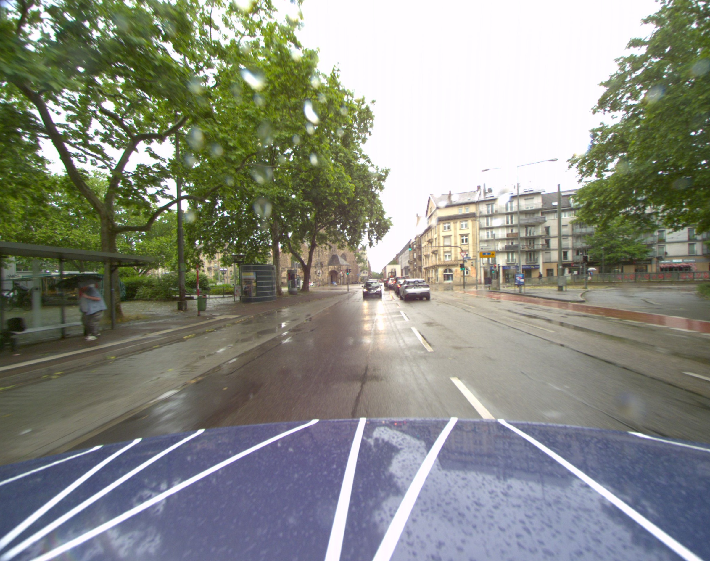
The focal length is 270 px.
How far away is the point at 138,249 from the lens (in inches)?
1912

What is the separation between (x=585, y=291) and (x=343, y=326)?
24.2 meters

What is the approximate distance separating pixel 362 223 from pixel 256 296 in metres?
17.3

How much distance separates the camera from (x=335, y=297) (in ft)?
91.0

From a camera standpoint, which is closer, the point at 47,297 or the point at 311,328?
the point at 311,328

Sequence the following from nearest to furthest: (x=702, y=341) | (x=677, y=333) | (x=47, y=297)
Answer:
(x=702, y=341) < (x=677, y=333) < (x=47, y=297)

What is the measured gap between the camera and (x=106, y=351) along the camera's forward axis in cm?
712

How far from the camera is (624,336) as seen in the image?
6.90m

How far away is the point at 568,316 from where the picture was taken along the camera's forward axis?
10458mm

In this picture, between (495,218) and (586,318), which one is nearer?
(586,318)

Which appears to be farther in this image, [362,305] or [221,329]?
[362,305]

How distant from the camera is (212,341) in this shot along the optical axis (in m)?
8.77

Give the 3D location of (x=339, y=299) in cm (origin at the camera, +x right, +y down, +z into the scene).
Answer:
(-136, 172, 2385)

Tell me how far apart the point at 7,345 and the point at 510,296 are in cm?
2483

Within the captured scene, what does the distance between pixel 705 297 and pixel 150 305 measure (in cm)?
3615

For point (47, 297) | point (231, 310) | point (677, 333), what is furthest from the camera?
point (47, 297)

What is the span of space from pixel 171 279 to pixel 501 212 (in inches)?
2398

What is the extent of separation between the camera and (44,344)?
8.06 metres

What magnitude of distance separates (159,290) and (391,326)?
72.4 feet

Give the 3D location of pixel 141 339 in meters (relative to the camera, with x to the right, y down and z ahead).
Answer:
(-6.62, 1.83, 8.57)

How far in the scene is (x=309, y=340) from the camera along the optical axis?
825 centimetres

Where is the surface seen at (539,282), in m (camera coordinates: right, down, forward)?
(26.09, 0.28, 37.24)

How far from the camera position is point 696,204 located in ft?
45.5
